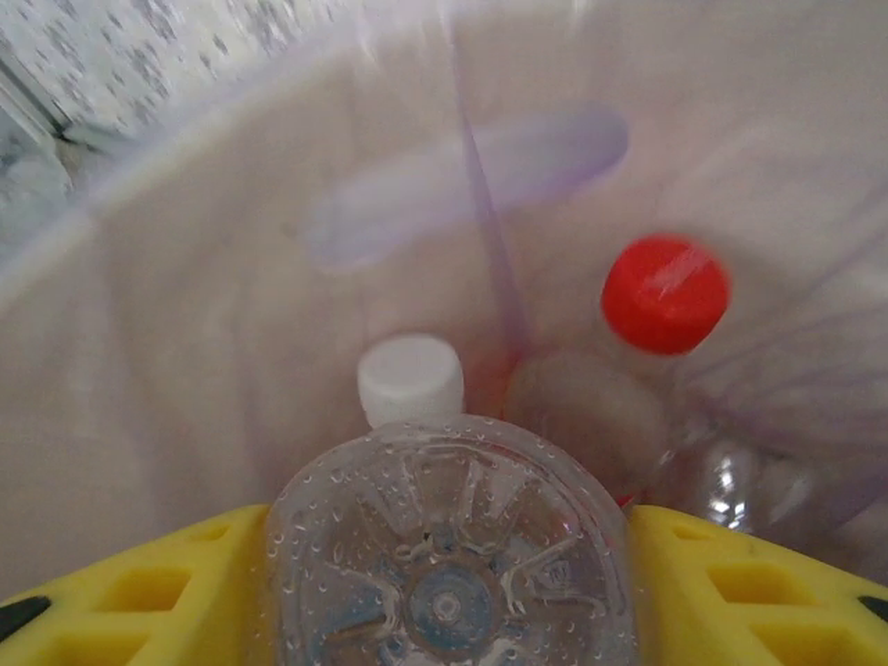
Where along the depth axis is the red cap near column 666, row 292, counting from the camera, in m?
0.132 m

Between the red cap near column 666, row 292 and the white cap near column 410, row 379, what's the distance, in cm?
7.5 cm

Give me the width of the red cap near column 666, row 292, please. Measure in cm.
2.9 cm

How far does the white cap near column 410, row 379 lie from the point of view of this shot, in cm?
16.2 cm

